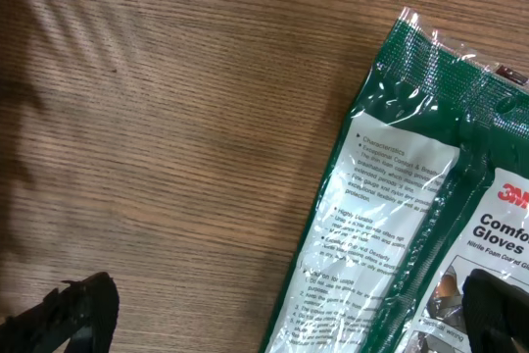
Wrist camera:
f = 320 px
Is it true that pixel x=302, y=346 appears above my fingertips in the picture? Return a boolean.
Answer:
False.
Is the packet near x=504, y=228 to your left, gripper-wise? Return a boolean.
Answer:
False
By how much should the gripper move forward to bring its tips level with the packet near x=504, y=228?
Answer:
5.7 centimetres in the pointing direction.
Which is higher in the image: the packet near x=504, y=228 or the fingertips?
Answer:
The packet near x=504, y=228 is higher in the image.
